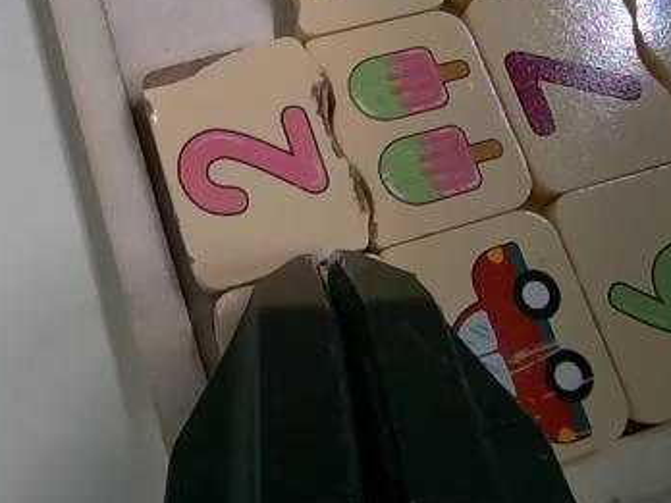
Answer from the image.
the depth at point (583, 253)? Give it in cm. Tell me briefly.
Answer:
Point (583, 253) sits 12.1 cm from the camera.
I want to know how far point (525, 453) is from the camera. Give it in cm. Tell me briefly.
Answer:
From the lens, point (525, 453) is about 6.8 cm away.
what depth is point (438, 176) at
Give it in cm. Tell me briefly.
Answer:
Looking through the camera, point (438, 176) is about 11.8 cm away.
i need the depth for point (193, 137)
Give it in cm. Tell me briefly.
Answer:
From the viewpoint of this photo, point (193, 137) is 11.1 cm away.
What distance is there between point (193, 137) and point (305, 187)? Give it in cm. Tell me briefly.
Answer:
Point (305, 187) lies at a distance from point (193, 137) of about 1.8 cm.
